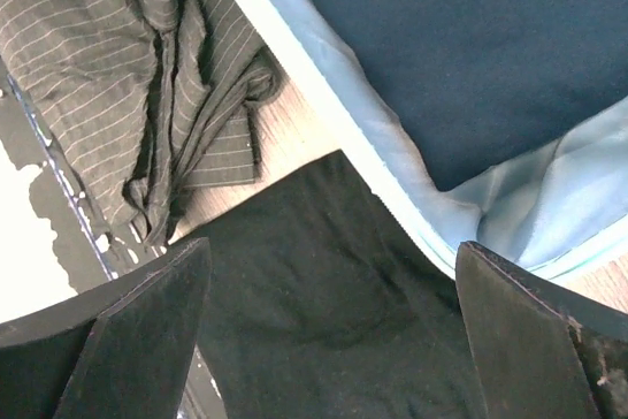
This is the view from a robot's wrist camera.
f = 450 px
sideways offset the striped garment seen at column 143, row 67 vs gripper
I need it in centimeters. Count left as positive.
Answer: +14.4
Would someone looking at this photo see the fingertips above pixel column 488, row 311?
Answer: Yes
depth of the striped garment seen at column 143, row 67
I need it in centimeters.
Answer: 33.7
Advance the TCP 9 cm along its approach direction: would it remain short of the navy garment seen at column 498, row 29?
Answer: Yes
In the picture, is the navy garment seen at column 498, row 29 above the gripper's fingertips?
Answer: Yes
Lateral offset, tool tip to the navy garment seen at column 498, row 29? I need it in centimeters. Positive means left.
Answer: -8.0
